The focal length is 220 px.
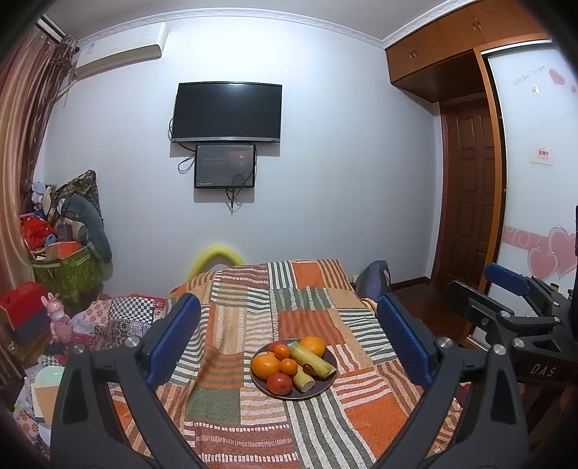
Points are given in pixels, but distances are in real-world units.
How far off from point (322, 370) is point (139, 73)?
79.44 inches

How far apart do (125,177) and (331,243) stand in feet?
5.380

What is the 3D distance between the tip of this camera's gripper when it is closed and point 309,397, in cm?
37.2

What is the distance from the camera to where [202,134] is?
4.094 ft

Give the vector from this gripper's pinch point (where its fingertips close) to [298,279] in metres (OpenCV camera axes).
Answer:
(0.035, 0.145, 0.719)

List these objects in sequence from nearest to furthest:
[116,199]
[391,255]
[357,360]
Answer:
[357,360], [116,199], [391,255]

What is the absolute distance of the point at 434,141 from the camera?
1868 millimetres

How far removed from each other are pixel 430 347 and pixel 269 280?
772 millimetres

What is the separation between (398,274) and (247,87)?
2118mm

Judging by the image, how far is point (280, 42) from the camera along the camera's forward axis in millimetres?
1280

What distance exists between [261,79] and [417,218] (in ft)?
6.178

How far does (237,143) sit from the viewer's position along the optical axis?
132.8cm

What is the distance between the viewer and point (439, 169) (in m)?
1.903

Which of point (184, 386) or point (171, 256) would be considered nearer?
point (184, 386)

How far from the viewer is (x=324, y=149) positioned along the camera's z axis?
156.5 centimetres

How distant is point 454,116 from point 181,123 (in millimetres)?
2471

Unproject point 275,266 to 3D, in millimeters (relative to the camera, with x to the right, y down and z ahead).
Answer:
(-58, 137, 909)

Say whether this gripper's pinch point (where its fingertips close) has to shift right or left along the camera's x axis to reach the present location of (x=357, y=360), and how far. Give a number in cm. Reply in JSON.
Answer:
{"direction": "right", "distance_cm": 16.2}

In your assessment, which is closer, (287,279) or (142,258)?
(287,279)

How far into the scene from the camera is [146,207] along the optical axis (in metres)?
1.298

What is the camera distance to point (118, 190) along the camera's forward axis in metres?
1.204

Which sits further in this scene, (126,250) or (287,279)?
(126,250)

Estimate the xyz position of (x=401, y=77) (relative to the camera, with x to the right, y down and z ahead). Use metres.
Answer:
(0.998, -1.394, 1.434)

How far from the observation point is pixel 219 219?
4.802ft

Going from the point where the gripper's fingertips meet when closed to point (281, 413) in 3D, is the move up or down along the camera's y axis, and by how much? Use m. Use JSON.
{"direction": "down", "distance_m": 0.302}

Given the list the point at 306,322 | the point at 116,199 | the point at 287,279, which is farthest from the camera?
the point at 116,199

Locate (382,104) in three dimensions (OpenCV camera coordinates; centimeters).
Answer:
(82.1, -114.1, 161.8)
